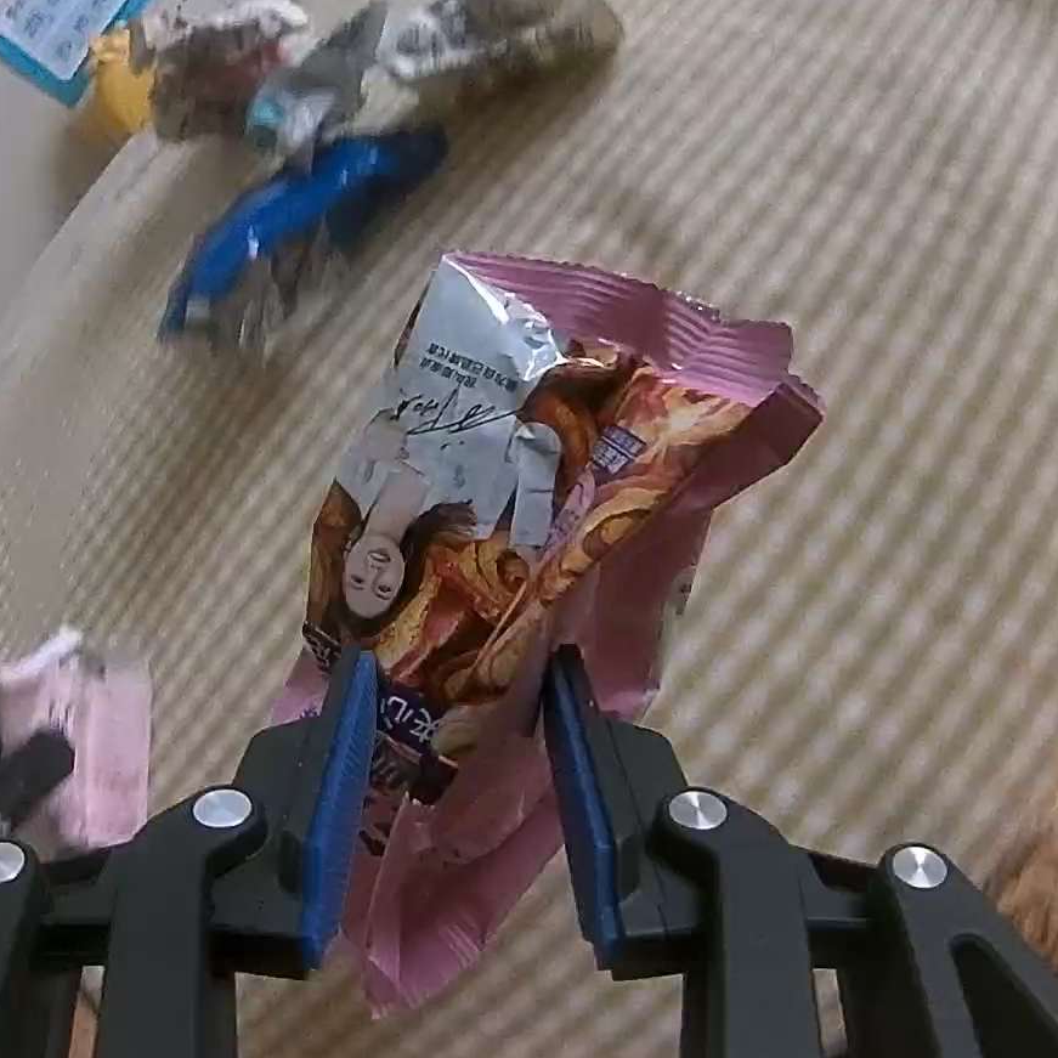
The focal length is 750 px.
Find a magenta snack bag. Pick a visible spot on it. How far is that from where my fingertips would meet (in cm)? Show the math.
Where the fingertips would meet: pixel (466, 690), depth ≈ 12.9 cm
Magenta snack bag: pixel (555, 433), depth ≈ 11.7 cm
Ahead = object depth - fingertip depth = 11.7 - 12.9 = -1.2 cm
Right of the fingertips ≈ 1.4 cm
Down from the fingertips ≈ -4.5 cm
Total distance = √(ahead² + right² + down²) = √((-1.2)² + 1.4² + (-4.5)²) = 4.9 cm
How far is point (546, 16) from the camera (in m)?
0.23
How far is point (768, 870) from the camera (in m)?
0.06
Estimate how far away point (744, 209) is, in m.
0.20
